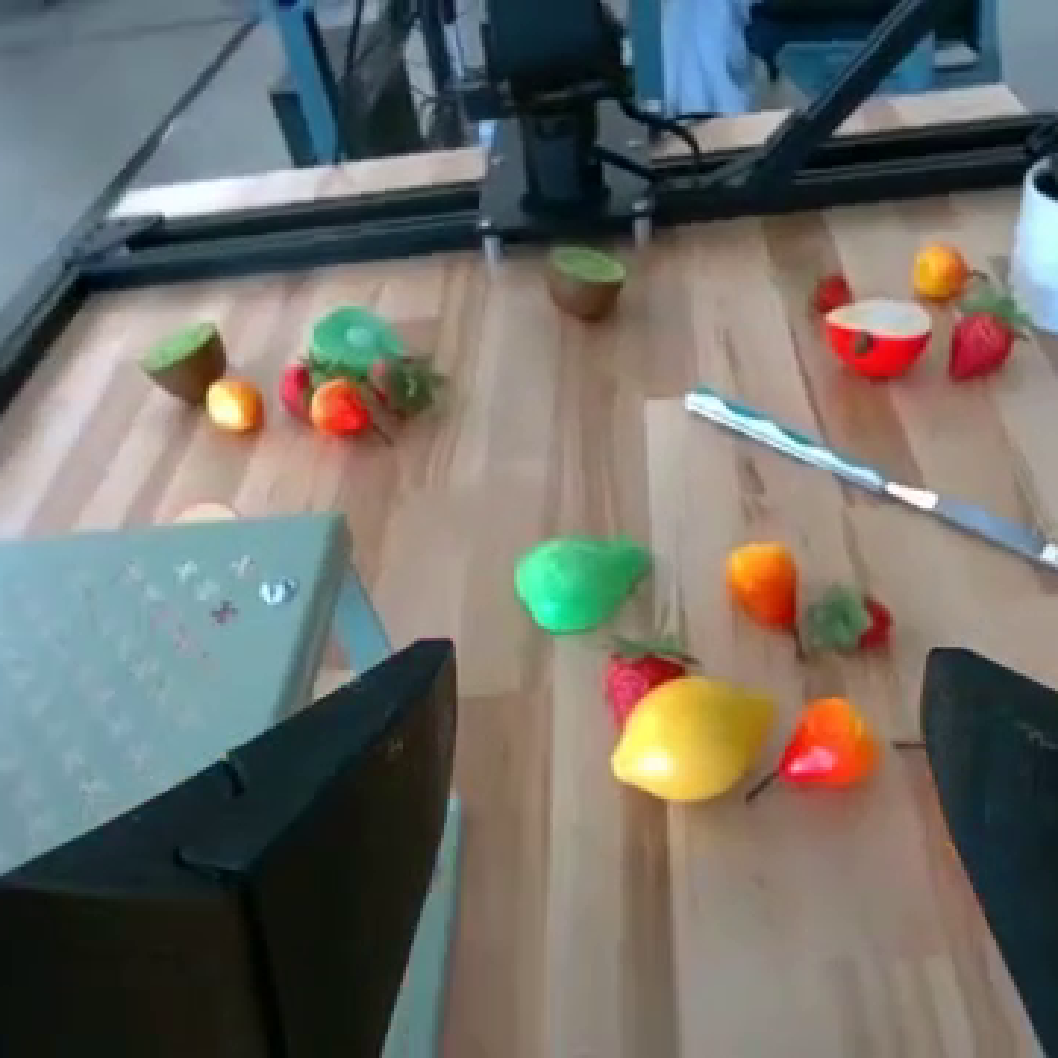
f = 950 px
Prompt: If the arm drove the camera straight at either of the kiwi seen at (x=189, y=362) or the yellow lemon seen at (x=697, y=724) at the same speed, which would leave less time to stop before impact?
Response: The yellow lemon

Prompt: To put the kiwi at the image centre by turning the camera, should the camera turn left or right?
Response: Left

Prompt: If someone said the yellow lemon is nearer the camera than the kiwi, would they be right or wrong?
Response: Right

Prompt: Camera's view: is rightward or leftward the way to push the yellow lemon so it ends up touching the kiwi?
Response: Leftward

Prompt: Which side edge of the image, left or right, would the yellow lemon reach if pushed sideways along the longest route out?
Response: Left

